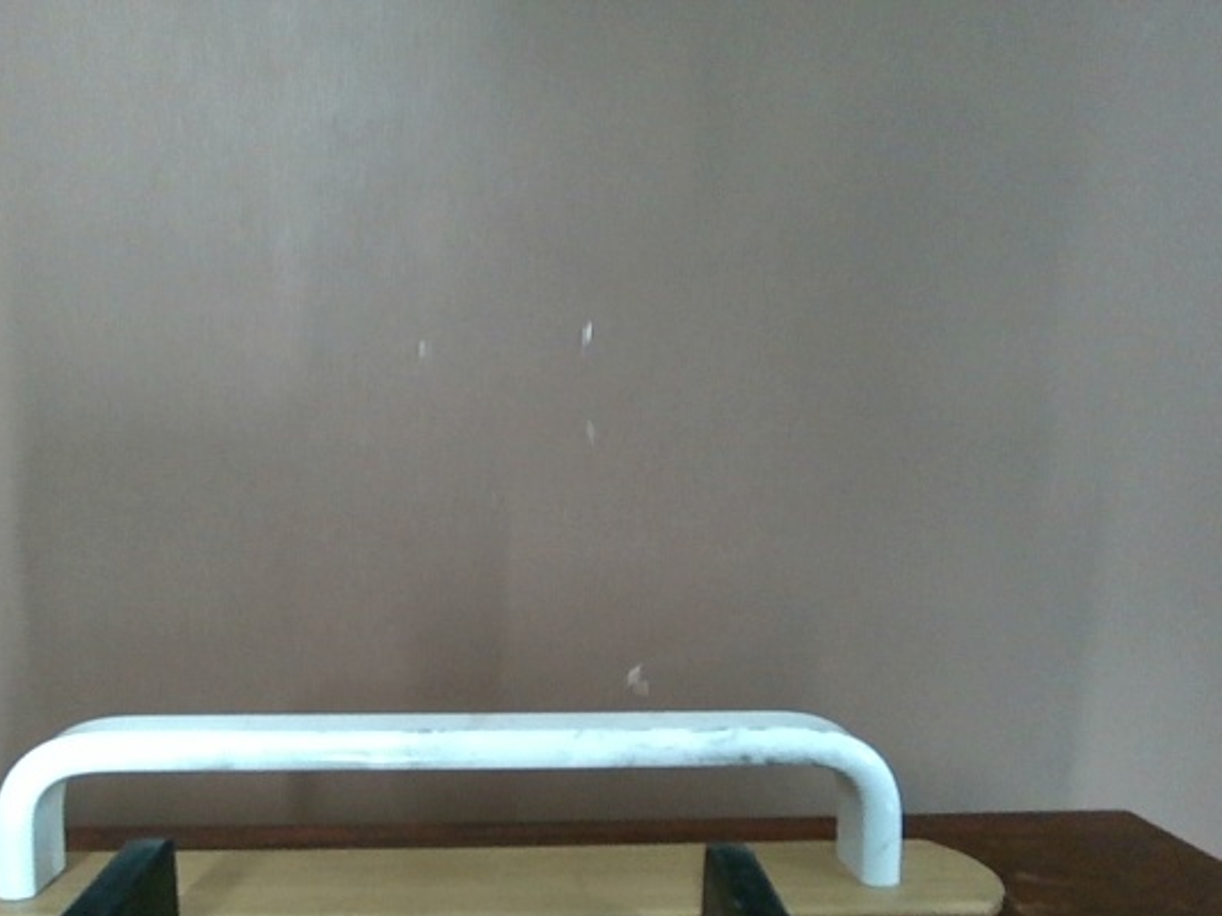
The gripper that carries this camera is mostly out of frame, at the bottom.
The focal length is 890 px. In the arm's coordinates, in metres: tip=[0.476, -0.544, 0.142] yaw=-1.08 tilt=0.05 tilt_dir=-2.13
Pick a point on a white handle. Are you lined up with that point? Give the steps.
White handle: at (553, 741)
Going straight down, the gripper lands at: (459, 679)
Error right in the image ≈ 0.023 m
Error up in the image ≈ 0.020 m, after correcting for the viewing angle (in raw pixels, the point is below the landing spot)
Image right, in the arm's axes = (cos(yaw), sin(yaw)) = (cos(-1.08), sin(-1.08)) = (0.471, -0.882)
Image up, in the arm's axes = (-sin(yaw), cos(yaw)) = (0.882, 0.471)
Move = error right × image right + error up × image up = 0.023 × (0.471, -0.882) + 0.020 × (0.882, 0.471) = (0.028, -0.011) m
New position = tip + move = (0.476, -0.544) + (0.028, -0.011) = (0.504, -0.555) m
Distance to move = √(0.028² + (-0.011)²) = 0.030 m
Lined up (within 0.02 m)? 0.030 ≥ 0.02, so no
